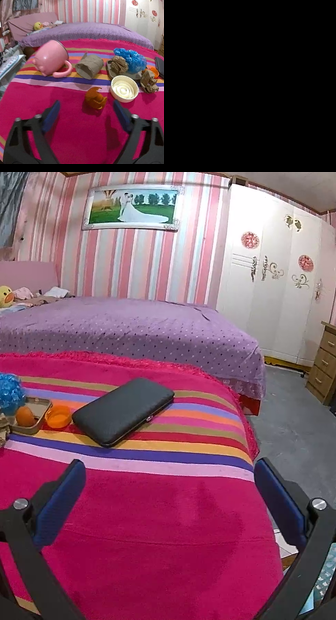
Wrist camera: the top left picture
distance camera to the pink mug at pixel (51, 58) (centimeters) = 15.5
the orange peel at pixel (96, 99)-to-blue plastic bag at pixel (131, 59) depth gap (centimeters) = 3.8
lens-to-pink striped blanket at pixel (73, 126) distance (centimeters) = 10.8
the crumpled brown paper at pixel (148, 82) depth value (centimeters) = 12.4
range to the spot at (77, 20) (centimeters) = 206.0
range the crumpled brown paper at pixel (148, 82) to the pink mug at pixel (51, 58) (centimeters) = 22.2
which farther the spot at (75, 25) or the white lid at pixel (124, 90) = spot at (75, 25)
